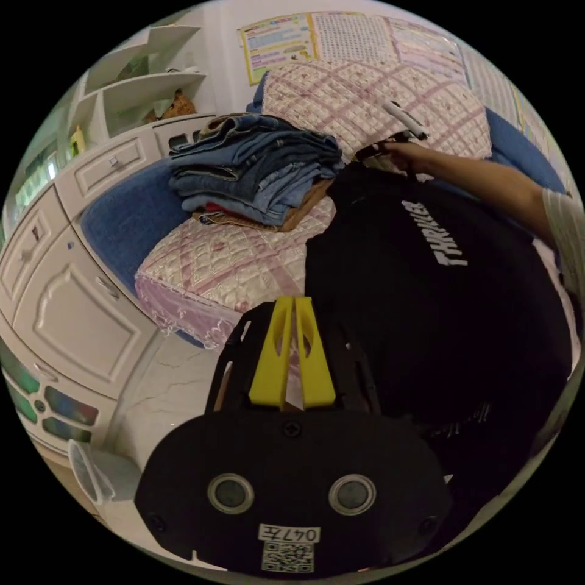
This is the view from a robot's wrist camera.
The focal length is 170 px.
Question: From the camera's point of view, which is nearer: pixel column 247, row 220 or pixel column 368, row 250?
Answer: Pixel column 368, row 250.

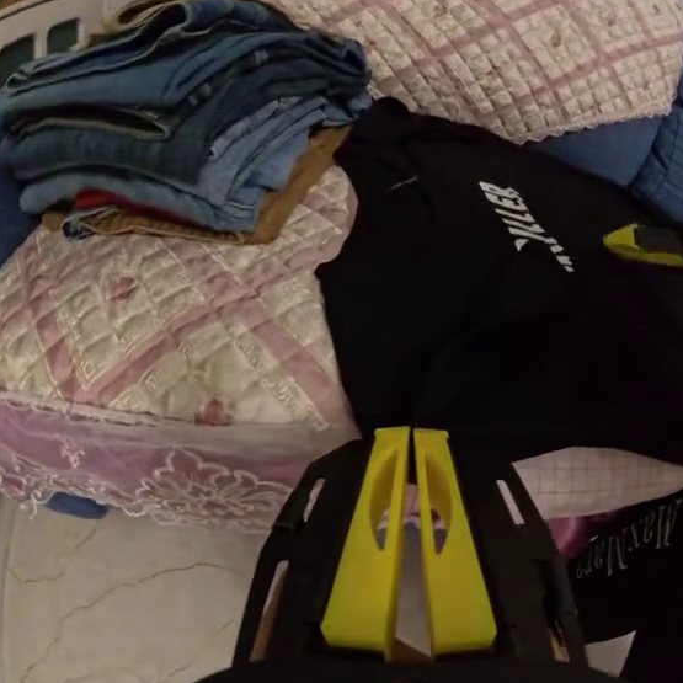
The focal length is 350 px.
Question: From the camera's point of view, which is nearer: pixel column 183, row 553 or pixel column 579, row 485?
Answer: Pixel column 579, row 485.

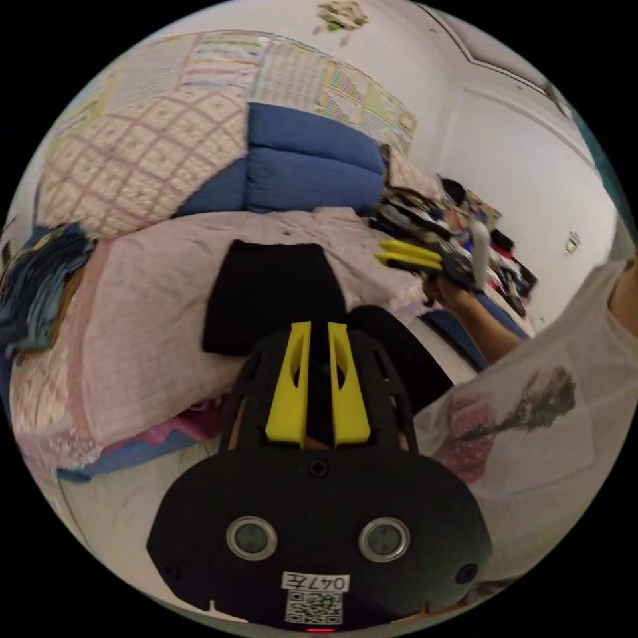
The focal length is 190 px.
Question: From the camera's point of view, which is nearer: pixel column 206, row 417 or pixel column 169, row 278?
Answer: Pixel column 206, row 417.

